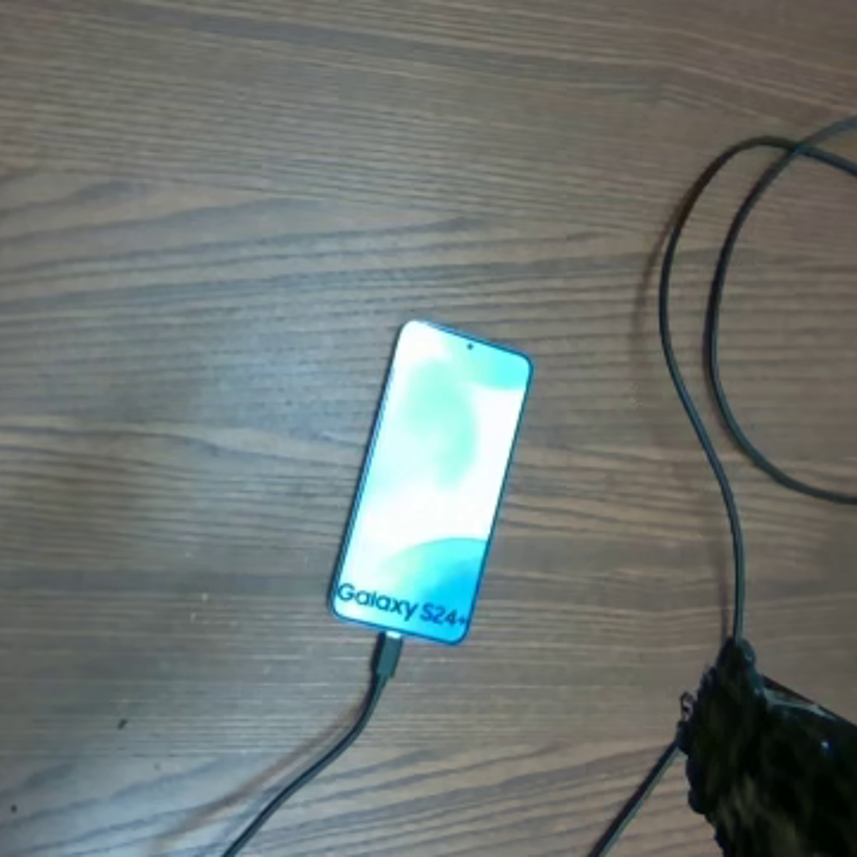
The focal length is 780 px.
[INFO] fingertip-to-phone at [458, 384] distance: 322 millimeters
